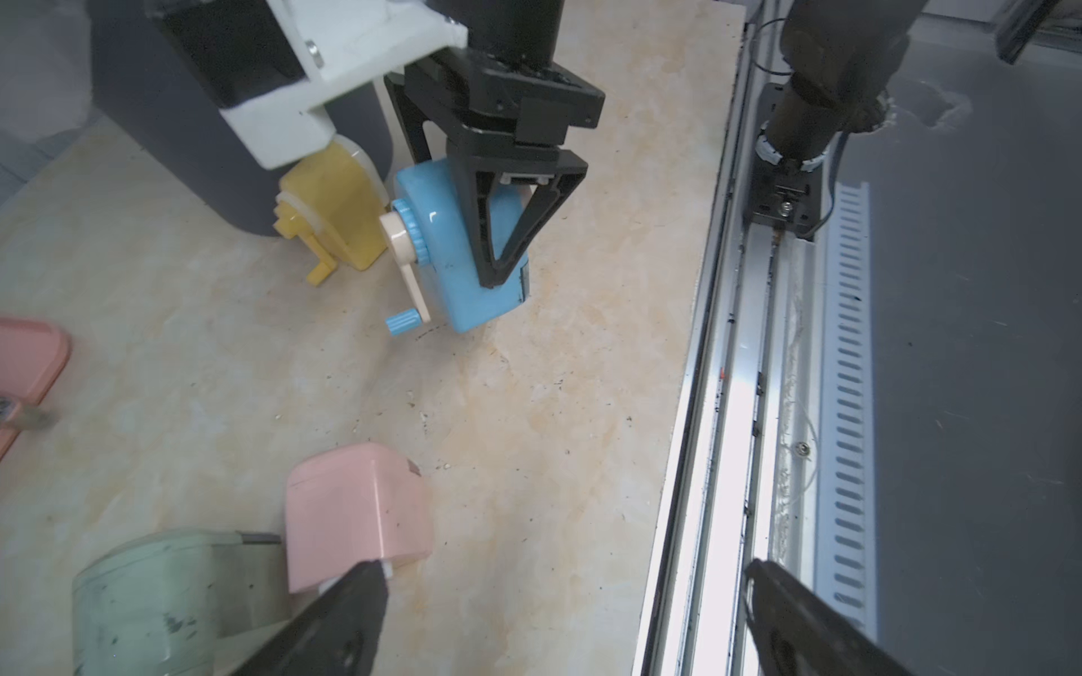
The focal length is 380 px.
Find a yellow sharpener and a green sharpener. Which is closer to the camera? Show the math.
Yellow sharpener: pixel (340, 216), depth ≈ 29.7 cm
Green sharpener: pixel (164, 590), depth ≈ 17.4 cm
Comparison: 17.4 < 29.7
Closer to the camera: green sharpener
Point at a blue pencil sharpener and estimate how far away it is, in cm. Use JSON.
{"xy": [451, 263], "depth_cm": 19.9}
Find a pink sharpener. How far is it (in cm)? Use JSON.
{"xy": [357, 514], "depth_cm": 19.4}
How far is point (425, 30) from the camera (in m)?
0.133
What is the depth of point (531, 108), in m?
0.147
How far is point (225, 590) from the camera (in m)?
0.185
